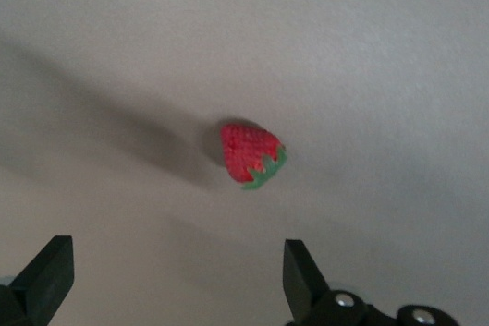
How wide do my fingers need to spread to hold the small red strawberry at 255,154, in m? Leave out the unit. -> 0.037
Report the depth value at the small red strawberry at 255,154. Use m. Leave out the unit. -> 0.186
